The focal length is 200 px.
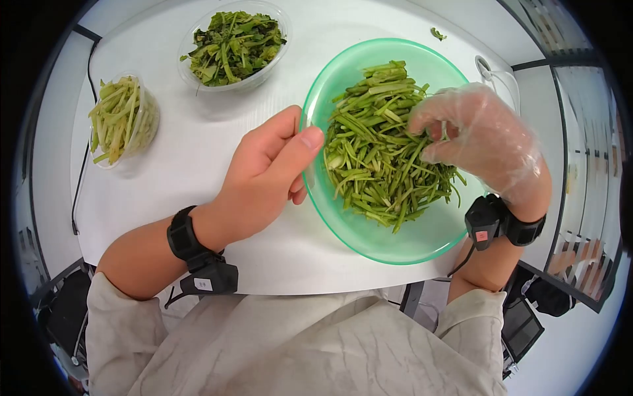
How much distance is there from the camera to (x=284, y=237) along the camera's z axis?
0.243 m

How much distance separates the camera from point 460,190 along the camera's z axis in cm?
22.3

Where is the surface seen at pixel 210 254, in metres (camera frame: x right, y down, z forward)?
(-0.118, 0.047, 0.179)

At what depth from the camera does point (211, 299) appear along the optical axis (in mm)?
249

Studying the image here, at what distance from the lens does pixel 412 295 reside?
1.362 ft

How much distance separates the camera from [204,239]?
16.3 cm

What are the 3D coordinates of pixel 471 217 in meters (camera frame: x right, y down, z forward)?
(0.135, 0.009, 0.153)

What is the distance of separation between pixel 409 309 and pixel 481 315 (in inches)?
10.34

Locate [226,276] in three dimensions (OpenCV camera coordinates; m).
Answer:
(-0.096, 0.066, 0.171)

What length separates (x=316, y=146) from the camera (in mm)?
141

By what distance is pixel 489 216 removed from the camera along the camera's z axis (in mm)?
143

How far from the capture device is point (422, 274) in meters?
0.297

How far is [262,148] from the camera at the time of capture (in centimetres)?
14.5
